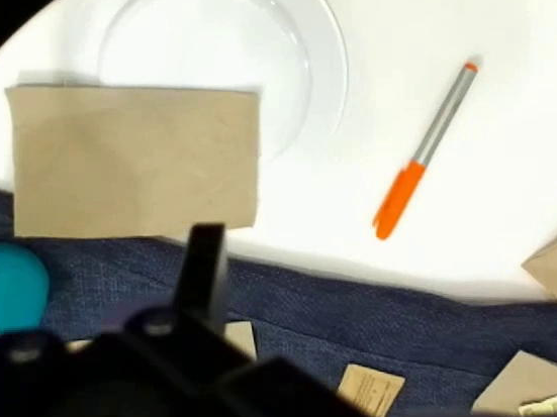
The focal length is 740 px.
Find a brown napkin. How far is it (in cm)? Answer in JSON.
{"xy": [132, 155], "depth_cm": 49.7}
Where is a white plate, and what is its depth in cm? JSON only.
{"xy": [209, 19], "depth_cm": 47.2}
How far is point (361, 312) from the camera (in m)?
0.538
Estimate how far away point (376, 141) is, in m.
0.505
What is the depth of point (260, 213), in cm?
52.1
